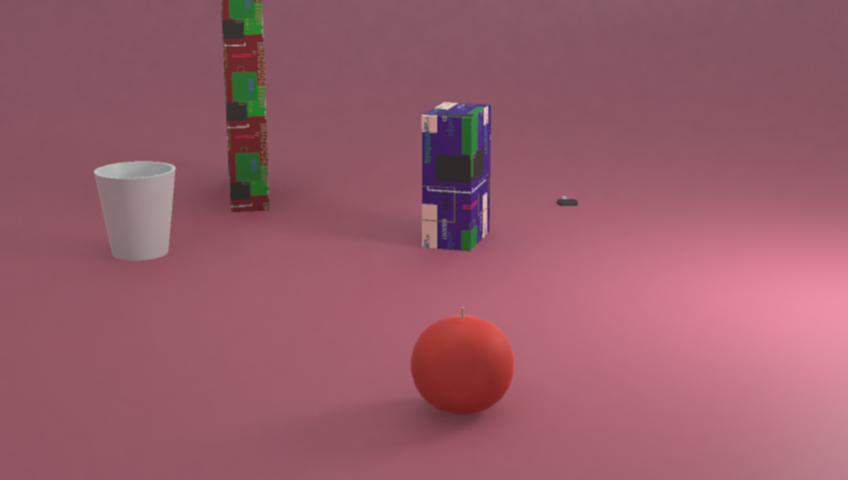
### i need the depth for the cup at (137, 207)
The camera is separated from the cup at (137, 207) by 1.43 meters.

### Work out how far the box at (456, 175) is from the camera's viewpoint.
The image puts the box at (456, 175) at a depth of 1.47 meters.

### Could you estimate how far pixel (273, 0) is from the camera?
Measured from the camera, pixel (273, 0) is 4.81 meters away.

